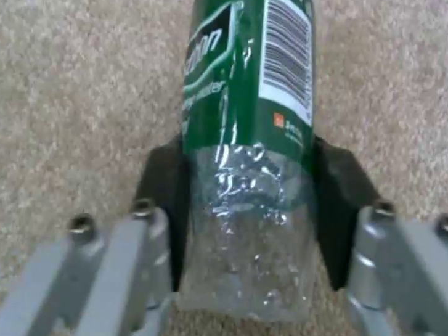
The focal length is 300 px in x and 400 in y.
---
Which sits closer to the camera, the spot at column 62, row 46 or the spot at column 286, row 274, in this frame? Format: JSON {"estimate": "spot at column 286, row 274"}
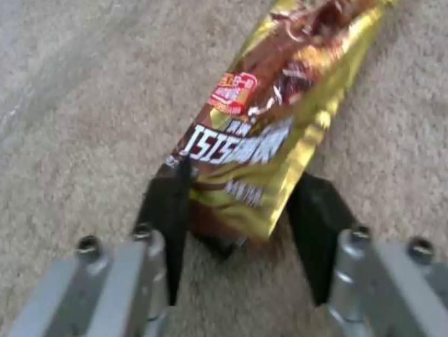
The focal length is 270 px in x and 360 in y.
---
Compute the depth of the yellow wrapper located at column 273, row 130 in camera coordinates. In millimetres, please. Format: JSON {"estimate_mm": 115}
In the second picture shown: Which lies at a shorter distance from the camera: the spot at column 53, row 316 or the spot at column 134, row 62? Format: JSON {"estimate": "spot at column 53, row 316"}
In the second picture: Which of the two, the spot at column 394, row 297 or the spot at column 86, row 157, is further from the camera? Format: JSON {"estimate": "spot at column 86, row 157"}
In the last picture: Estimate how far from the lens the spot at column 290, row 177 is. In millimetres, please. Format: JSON {"estimate_mm": 106}
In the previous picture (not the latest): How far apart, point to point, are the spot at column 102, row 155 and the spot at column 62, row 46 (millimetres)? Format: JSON {"estimate_mm": 52}
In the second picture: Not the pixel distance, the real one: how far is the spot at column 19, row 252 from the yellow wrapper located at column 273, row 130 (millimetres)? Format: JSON {"estimate_mm": 137}
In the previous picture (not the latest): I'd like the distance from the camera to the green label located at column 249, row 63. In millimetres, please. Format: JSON {"estimate_mm": 101}
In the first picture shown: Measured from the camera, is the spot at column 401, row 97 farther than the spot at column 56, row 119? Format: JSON {"estimate": true}
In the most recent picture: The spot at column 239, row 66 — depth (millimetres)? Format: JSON {"estimate_mm": 133}
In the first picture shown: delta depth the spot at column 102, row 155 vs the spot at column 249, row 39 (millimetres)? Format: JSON {"estimate_mm": 37}
